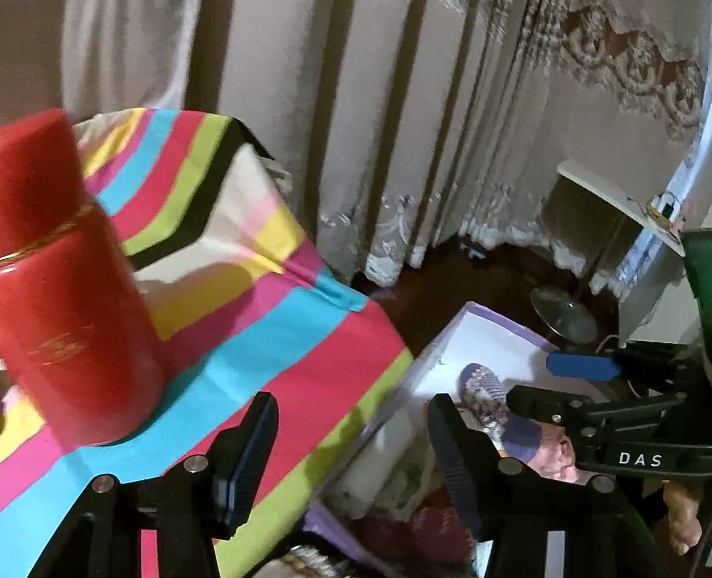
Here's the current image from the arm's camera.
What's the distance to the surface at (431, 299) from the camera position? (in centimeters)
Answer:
150.5 centimeters
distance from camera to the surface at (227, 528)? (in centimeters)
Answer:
6.0 centimeters
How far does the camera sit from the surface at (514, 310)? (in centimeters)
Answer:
155.9 centimeters
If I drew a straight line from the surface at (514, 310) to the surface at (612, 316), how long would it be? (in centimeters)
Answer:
68.4 centimeters
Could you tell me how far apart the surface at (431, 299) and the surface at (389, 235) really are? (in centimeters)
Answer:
49.1 centimeters
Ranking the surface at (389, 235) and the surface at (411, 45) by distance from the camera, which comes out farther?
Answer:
the surface at (389, 235)
